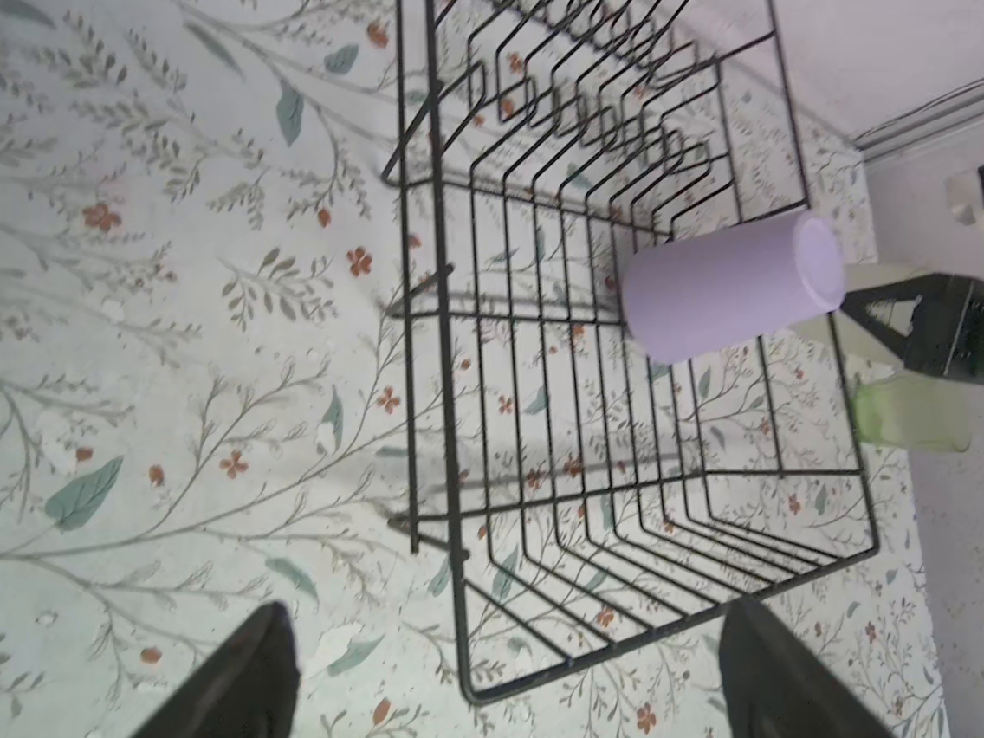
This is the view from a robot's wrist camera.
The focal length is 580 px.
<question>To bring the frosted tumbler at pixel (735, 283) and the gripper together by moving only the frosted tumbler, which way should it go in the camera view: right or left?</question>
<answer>left</answer>
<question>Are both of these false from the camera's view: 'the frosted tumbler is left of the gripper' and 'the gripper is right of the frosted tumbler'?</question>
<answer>yes</answer>
